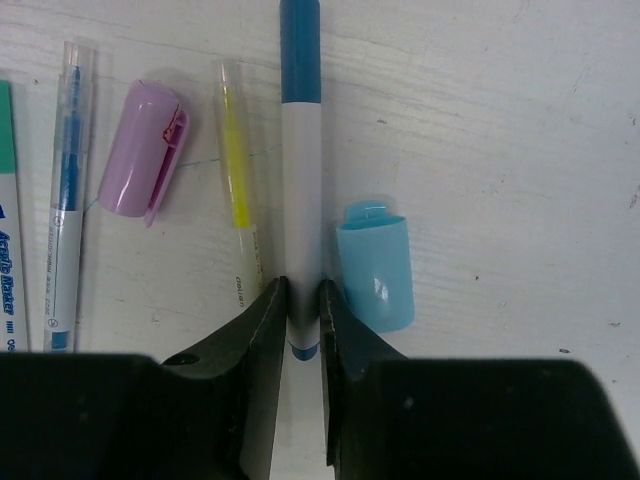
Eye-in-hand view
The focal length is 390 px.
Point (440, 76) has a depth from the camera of 12.9 cm.
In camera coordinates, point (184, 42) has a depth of 12.5 cm.
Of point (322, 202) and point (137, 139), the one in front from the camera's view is point (137, 139).
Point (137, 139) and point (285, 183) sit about 4.7 cm from each other.
